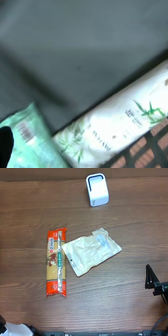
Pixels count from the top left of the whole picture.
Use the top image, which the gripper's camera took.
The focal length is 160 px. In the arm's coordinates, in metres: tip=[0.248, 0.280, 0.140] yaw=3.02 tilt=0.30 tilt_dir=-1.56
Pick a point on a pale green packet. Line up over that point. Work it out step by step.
Pale green packet: pixel (21, 138)
Spot straight below the gripper: (99, 88)
Error right in the image ≈ -0.099 m
Error up in the image ≈ -0.062 m
Image right, in the arm's axes = (cos(yaw), sin(yaw)) = (cos(3.02), sin(3.02)) = (-0.993, 0.121)
Image up, in the arm's axes = (-sin(yaw), cos(yaw)) = (-0.121, -0.993)
Move = error right * image right + error up * image up = -0.099 * (-0.993, 0.121) + (-0.062) * (-0.121, -0.993) = (0.106, 0.050) m
Target = tip + move = (0.248, 0.280) + (0.106, 0.050) = (0.354, 0.330) m
Distance to move = sqrt(0.106^2 + 0.050^2) = 0.117 m
Lined up to begin with (within 0.02 m)? 0.117 >= 0.02, so no
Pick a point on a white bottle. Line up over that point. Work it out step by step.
White bottle: pixel (136, 113)
Spot straight below the gripper: (99, 88)
Error right in the image ≈ 0.043 m
Error up in the image ≈ -0.019 m
Image right, in the arm's axes = (cos(yaw), sin(yaw)) = (cos(3.02), sin(3.02)) = (-0.993, 0.121)
Image up, in the arm's axes = (-sin(yaw), cos(yaw)) = (-0.121, -0.993)
Move = error right * image right + error up * image up = 0.043 * (-0.993, 0.121) + (-0.019) * (-0.121, -0.993) = (-0.040, 0.024) m
Target = tip + move = (0.248, 0.280) + (-0.040, 0.024) = (0.208, 0.304) m
Distance to move = sqrt((-0.040)^2 + 0.024^2) = 0.047 m
Lined up to begin with (within 0.02 m)? 0.047 >= 0.02, so no
